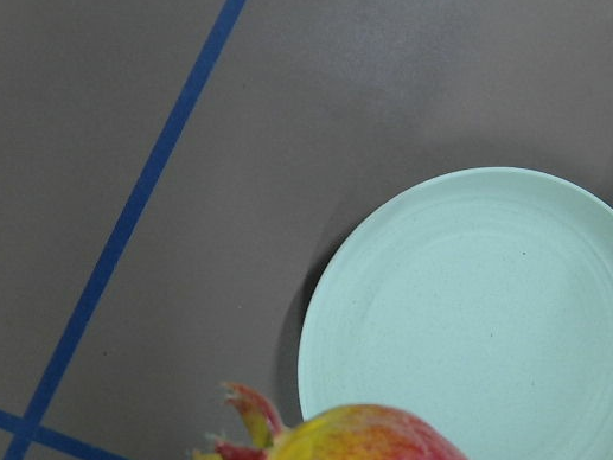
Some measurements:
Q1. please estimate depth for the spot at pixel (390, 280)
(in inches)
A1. 13 inches

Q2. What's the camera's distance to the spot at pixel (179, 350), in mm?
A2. 324 millimeters

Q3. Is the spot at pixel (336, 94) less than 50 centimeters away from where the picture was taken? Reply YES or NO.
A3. YES

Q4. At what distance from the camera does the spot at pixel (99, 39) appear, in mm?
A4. 310 millimeters

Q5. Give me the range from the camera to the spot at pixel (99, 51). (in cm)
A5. 31 centimeters

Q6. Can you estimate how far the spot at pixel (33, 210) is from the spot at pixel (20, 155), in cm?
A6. 3 centimeters

